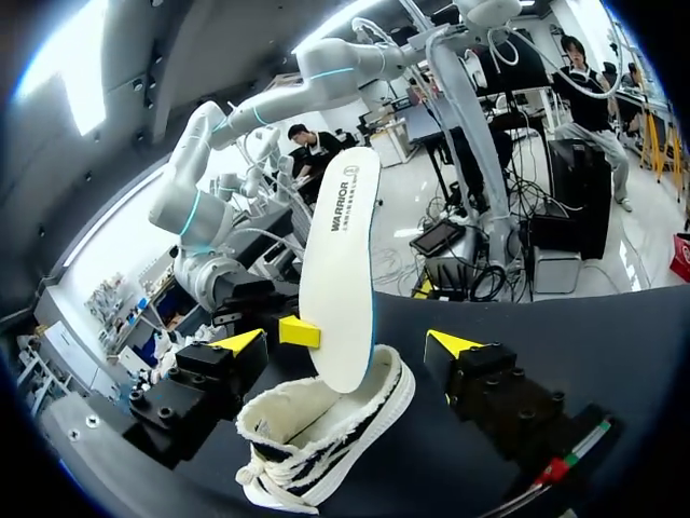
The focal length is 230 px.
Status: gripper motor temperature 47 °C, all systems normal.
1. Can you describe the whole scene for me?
On a dark tabletop, black grippers with yellow tips are positioned around a cream and black shoe, and one is touching a white insole standing above it. Behind the table are white robot arms with light blue bands, tangled cables and equipment on a pale floor. A few people in dark tops are in the background of the brightly lit room.
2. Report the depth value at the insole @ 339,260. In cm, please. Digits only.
20.3
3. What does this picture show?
A robot gripper with yellow-tipped jaws holds a white insole upright over a cream and black shoe in a busy robotics lab.
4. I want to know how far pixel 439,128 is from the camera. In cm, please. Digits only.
107.1
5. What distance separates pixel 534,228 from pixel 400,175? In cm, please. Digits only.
287.1
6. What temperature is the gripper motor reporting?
47 °C
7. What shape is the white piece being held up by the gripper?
It is a long, flat shape with rounded ends, like the sole of a foot.
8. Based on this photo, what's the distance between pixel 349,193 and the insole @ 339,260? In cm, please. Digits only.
6.5
